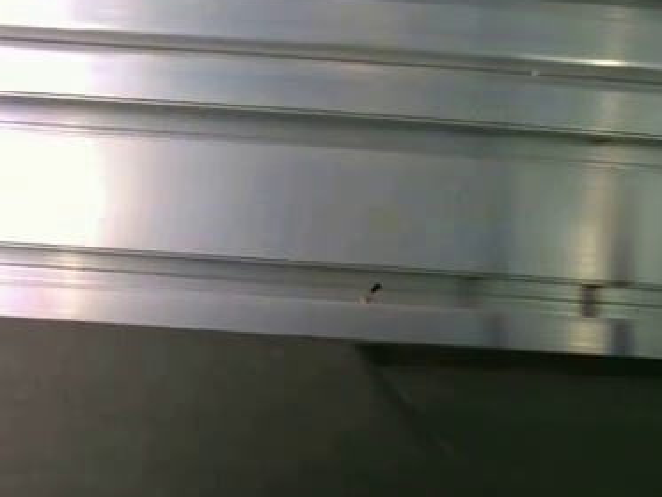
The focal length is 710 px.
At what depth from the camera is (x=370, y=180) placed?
0.660ft

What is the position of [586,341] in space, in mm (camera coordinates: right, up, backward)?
(77, -28, -208)

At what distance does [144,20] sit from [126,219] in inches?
2.07

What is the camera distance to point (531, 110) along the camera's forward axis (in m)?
0.195

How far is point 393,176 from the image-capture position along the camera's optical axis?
0.660 feet

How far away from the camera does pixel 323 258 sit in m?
0.203

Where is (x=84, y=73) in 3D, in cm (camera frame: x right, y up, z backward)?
(-6.5, 4.6, -19.3)

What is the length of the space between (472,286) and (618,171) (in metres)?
0.052

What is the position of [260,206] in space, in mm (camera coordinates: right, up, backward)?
(-20, 11, -201)

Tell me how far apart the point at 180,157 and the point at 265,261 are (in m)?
0.037

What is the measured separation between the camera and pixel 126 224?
7.90 inches

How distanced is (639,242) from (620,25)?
0.195 ft

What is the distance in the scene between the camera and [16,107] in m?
0.195

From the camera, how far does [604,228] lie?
0.203 m

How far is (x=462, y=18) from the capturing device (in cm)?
19.0

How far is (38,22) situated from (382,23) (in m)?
0.090

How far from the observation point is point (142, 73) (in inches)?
7.59
